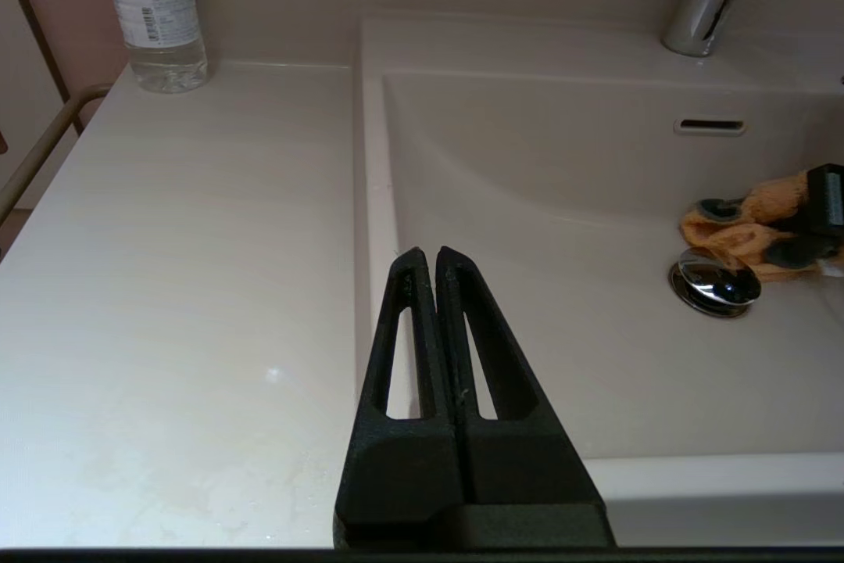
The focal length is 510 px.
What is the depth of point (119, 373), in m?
0.277
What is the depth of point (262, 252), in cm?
34.7
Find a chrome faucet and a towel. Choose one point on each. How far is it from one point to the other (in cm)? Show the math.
Chrome faucet: pixel (695, 30), depth ≈ 45.3 cm
Towel: pixel (751, 227), depth ≈ 43.3 cm
Offset across the image ≈ 18.5 cm
Depth offset = 45.3 − 43.3 = 2.0 cm
Distance = √(offset across the image² + depth offset²) = √(18.5² + 2.0²) = 18.6 cm
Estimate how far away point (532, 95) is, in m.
0.425
